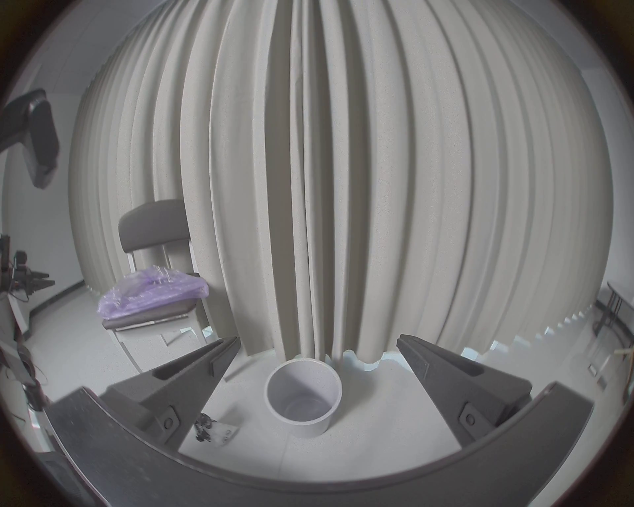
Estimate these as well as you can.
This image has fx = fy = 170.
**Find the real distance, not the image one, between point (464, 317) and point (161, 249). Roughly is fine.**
Best guess: 151 centimetres.

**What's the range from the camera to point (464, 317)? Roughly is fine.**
Close to 55 centimetres.

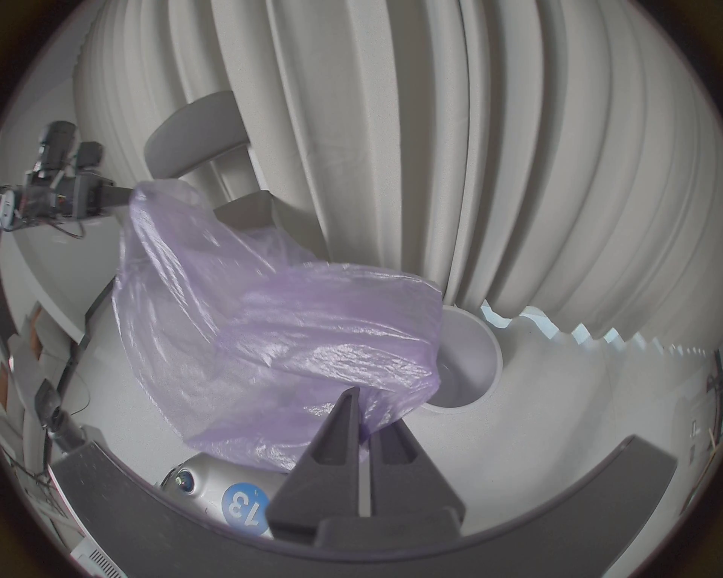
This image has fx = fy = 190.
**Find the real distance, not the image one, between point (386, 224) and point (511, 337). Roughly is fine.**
Best guess: 60 centimetres.

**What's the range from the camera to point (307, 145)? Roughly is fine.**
Close to 37 centimetres.

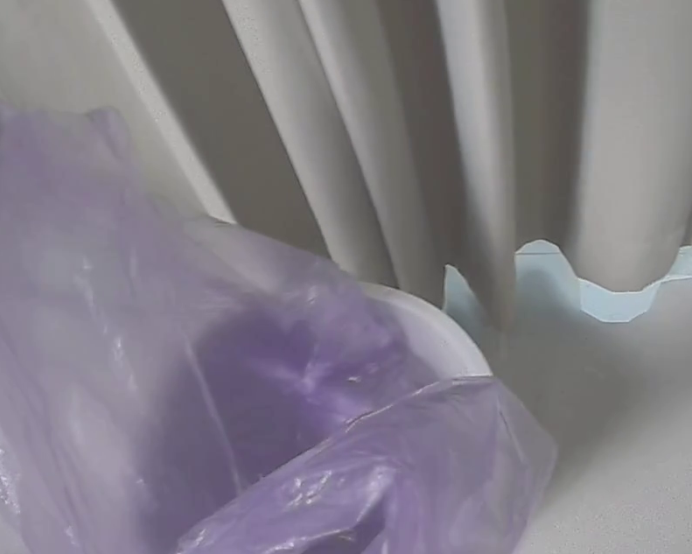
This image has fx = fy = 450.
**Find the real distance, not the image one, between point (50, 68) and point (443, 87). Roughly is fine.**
Best guess: 39 centimetres.

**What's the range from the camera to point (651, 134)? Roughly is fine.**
Close to 35 centimetres.

